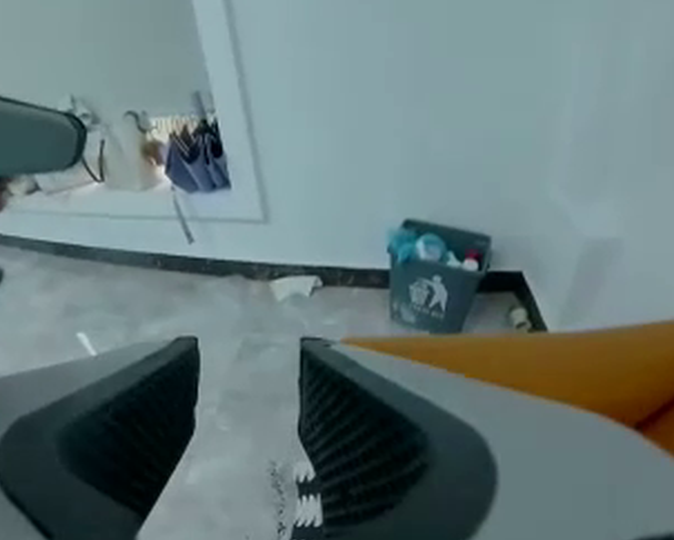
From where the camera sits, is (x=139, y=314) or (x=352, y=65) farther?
(x=139, y=314)

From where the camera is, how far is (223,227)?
115.0 centimetres

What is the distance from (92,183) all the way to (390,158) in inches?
45.60

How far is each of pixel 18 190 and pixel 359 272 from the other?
1.530 meters

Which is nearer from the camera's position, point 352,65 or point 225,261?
point 352,65

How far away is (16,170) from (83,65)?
1382mm

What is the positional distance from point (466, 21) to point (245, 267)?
3.562 ft

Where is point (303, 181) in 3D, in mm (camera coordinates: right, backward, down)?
(-98, -1018, -273)

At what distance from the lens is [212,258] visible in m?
1.251

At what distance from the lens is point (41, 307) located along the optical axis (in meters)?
1.038

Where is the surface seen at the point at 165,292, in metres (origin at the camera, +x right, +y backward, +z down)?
(-0.647, -1.209, 0.113)

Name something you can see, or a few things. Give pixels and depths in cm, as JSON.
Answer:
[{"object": "trash bin", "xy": [439, 276], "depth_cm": 90.7}]

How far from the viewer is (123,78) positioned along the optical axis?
93.1cm

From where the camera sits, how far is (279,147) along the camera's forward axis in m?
0.948

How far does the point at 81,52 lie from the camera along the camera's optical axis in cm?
84.8

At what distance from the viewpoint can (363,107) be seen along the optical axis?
0.862 metres

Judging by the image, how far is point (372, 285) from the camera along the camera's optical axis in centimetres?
128.8

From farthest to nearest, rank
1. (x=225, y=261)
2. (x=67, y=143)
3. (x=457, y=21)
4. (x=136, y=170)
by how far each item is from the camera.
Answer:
(x=225, y=261)
(x=136, y=170)
(x=457, y=21)
(x=67, y=143)
